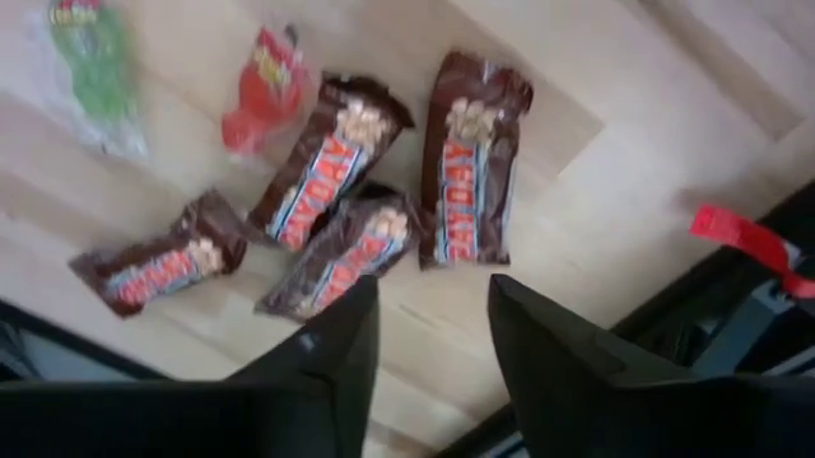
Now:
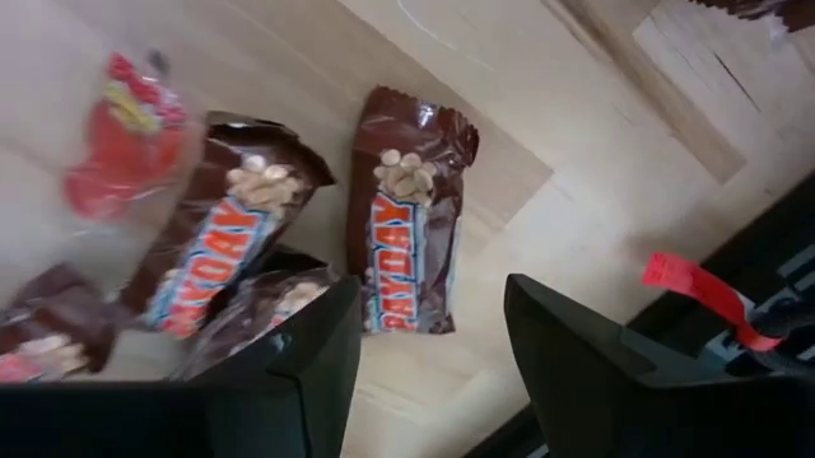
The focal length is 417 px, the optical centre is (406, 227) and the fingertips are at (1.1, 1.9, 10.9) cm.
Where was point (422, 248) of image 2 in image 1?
[483, 183]
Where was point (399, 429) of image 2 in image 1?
[462, 363]
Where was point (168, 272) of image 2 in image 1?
[288, 193]
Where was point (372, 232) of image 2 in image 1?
[442, 170]
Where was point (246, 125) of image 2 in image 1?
[350, 78]
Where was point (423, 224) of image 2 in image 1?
[484, 162]
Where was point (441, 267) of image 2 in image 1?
[498, 203]
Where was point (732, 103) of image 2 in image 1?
[784, 62]
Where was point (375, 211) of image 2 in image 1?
[445, 153]
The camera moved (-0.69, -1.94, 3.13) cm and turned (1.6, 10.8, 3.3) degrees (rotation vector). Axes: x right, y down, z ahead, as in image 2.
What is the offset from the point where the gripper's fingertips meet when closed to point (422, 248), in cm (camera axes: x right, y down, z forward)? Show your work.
Same point in image 1: (483, 183)
Lens distortion: small
Without the rotation = (483, 183) rotated by (-1.6, -10.8, -3.3) degrees = (401, 193)
Shift in y = 193 - 248 = -55 px
Pixels from centre = 193 - 227 = -34 px
Depth = (focal length * move down - pixels from centre * move ahead) / shift = (417 * (-1.94) - (-34) * 3.13) / (-55) = (-808.98 - (-106.42)) / (-55) = -702.56 / (-55) = 12.8 cm
Right of the camera = (x - centre x) * depth / focal length = (422 - 406) * 12.8 / 417 = 0.5 cm
Down from the camera = (y - centre y) * depth / focal length = (248 - 227) * 12.8 / 417 = 0.6 cm
Offset = (right, down, depth) - fingertips = (0.5, 0.6, 12.8) - (1.1, 1.9, 10.9) = (-0.6, -1.3, 1.9) cm
Between the fingers? no
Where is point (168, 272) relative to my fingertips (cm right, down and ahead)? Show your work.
Same point in image 1: (288, 193)
Lens distortion: small
Without the rotation = (288, 193) rotated by (-1.6, -10.8, -3.3) degrees = (196, 212)
Shift in y = 212 - 272 = -60 px
Pixels from centre = 212 - 227 = -15 px
Depth = (focal length * move down - pixels from centre * move ahead) / shift = (417 * (-1.94) - (-15) * 3.13) / (-60) = (-808.98 - (-46.95)) / (-60) = -762.03 / (-60) = 12.7 cm
Right of the camera = (x - centre x) * depth / focal length = (168 - 406) * 12.7 / 417 = -7.2 cm
Down from the camera = (y - centre y) * depth / focal length = (272 - 227) * 12.7 / 417 = 1.4 cm
Offset = (right, down, depth) - fingertips = (-7.2, 1.4, 12.7) - (1.1, 1.9, 10.9) = (-8.3, -0.5, 1.8) cm
Between the fingers? no
